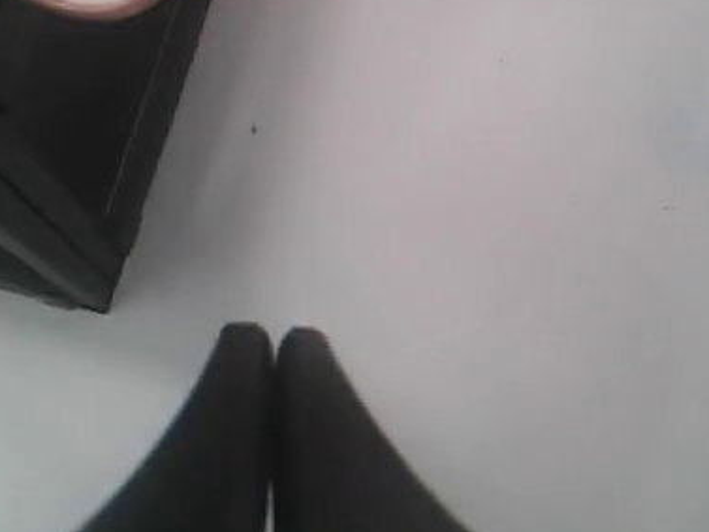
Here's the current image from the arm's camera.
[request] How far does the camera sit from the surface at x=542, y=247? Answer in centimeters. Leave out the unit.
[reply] 36.7
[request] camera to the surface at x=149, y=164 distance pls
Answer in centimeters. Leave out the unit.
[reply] 34.7
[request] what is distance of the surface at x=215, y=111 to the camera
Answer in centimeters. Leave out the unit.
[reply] 37.8
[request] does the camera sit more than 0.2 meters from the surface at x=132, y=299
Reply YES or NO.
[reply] YES
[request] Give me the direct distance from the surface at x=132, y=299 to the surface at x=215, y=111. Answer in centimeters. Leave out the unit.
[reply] 8.5
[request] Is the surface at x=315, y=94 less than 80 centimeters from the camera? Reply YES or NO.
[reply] YES
